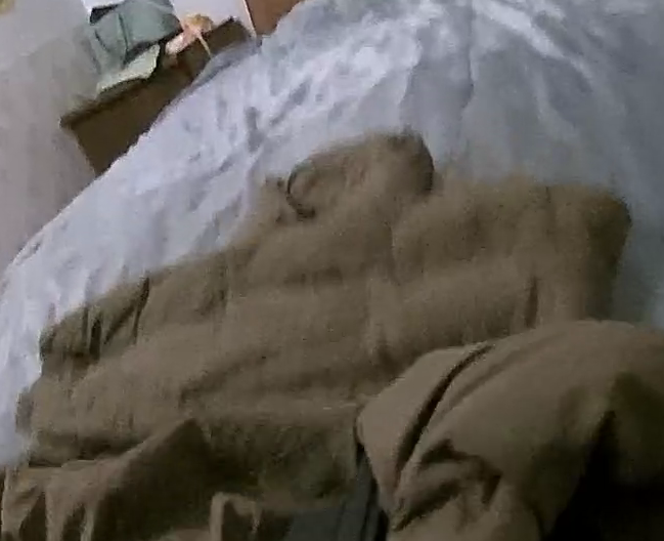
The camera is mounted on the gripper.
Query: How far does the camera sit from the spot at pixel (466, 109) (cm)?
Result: 69.0
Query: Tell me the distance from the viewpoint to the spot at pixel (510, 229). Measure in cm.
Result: 35.4
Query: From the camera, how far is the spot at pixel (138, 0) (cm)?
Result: 206.4
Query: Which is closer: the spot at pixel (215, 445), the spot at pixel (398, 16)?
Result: spot at pixel (215, 445)
